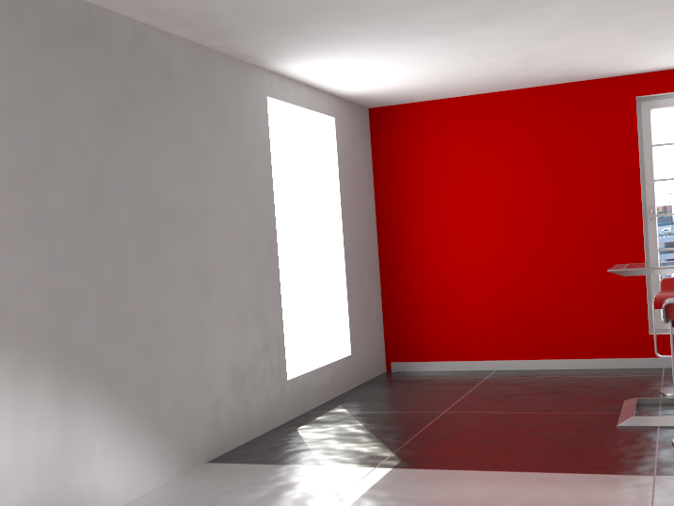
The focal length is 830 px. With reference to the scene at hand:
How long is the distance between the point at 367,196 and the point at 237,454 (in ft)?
11.3

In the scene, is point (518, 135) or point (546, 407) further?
point (518, 135)

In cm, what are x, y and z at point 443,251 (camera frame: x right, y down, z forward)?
(103, -2, 799)

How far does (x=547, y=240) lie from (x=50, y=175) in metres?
4.87

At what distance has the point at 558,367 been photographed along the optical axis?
7.58 m

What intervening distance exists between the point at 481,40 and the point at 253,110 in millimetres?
1662

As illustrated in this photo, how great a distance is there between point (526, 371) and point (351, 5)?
4153mm

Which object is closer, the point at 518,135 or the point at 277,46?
the point at 277,46

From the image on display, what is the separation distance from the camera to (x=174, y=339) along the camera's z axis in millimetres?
4888

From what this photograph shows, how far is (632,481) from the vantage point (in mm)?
4043

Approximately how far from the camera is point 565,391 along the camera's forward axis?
651cm

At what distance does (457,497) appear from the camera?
13.2 feet

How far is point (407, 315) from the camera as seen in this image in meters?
8.14

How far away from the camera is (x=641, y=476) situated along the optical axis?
4124mm

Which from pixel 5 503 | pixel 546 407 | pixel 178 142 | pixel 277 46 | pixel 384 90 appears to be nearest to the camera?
pixel 5 503

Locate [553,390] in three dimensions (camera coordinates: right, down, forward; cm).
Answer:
(173, 110, 659)

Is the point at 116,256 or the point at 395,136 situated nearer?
the point at 116,256

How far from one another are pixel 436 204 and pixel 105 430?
14.8ft

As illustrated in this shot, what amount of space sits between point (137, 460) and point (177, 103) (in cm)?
210

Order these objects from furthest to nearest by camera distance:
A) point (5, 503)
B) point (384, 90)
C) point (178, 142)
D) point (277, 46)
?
1. point (384, 90)
2. point (277, 46)
3. point (178, 142)
4. point (5, 503)

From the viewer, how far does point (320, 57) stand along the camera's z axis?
5951 millimetres

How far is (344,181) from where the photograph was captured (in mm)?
7511

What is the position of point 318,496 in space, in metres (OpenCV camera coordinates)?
(-0.09, 1.24, 4.23)
